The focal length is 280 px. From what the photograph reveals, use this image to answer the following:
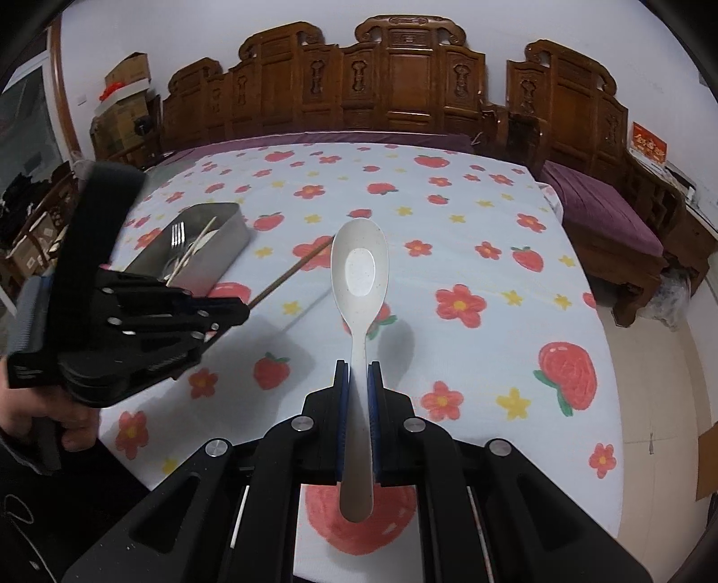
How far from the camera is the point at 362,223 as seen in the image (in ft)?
0.541

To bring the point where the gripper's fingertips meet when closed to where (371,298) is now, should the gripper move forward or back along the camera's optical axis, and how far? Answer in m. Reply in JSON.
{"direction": "forward", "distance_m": 0.019}

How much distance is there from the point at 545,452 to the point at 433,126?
1.300 metres

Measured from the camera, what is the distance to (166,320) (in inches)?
5.15

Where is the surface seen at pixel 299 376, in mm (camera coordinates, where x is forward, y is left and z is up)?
(231, 50, -64)

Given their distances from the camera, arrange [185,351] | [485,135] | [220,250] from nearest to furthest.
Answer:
1. [185,351]
2. [220,250]
3. [485,135]

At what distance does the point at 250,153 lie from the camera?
688 millimetres

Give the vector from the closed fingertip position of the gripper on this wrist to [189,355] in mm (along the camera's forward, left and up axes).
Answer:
(1, 93, 8)

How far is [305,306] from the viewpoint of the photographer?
0.932 feet

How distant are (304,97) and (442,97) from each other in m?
0.692

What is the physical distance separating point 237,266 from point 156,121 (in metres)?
2.064

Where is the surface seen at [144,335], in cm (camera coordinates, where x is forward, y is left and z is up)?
(11.1, 11.0, -1.7)

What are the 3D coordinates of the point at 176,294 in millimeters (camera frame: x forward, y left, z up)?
(168, 130, 6)

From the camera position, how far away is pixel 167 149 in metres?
1.466

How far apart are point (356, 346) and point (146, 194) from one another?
89.1cm

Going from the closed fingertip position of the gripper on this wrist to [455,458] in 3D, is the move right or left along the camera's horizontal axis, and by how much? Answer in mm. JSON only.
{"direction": "right", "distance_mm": 25}

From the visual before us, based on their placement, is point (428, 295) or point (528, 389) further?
point (428, 295)

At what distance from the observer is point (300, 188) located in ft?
1.548

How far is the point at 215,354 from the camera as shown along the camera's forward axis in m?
0.248

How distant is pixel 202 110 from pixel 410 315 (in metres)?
1.916

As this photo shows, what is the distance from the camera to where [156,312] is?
15.6 centimetres

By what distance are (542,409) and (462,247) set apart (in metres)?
0.222

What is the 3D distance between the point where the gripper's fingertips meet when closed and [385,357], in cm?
11.3

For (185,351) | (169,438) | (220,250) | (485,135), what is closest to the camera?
(185,351)

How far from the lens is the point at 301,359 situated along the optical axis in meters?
0.242

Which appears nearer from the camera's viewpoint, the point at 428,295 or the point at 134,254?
the point at 428,295

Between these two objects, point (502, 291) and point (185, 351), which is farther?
point (502, 291)
